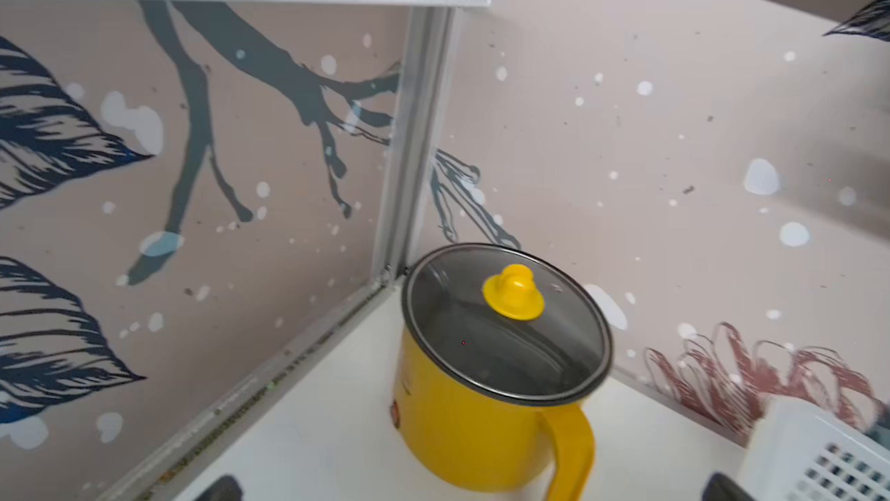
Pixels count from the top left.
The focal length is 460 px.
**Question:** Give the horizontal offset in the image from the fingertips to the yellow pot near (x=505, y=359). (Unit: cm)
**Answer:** right by 2.5 cm

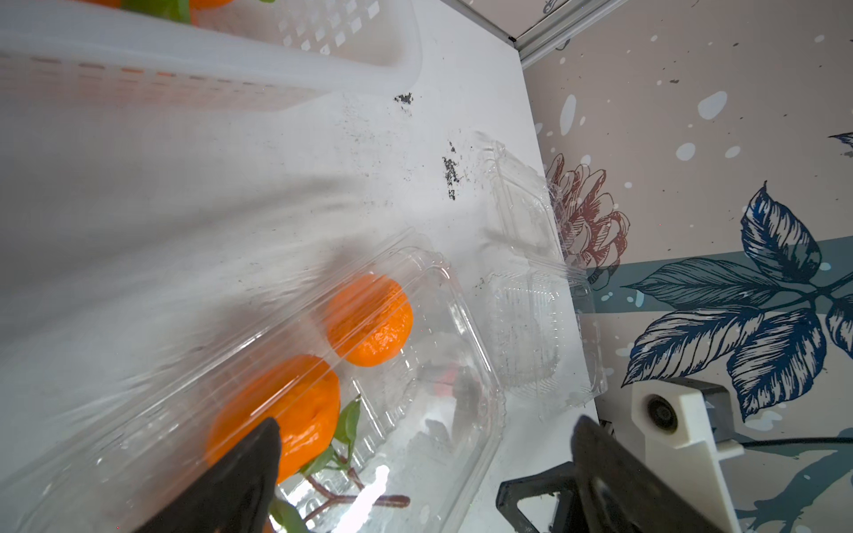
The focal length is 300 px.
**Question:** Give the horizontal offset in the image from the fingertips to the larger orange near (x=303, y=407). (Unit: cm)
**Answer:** left by 6.1 cm

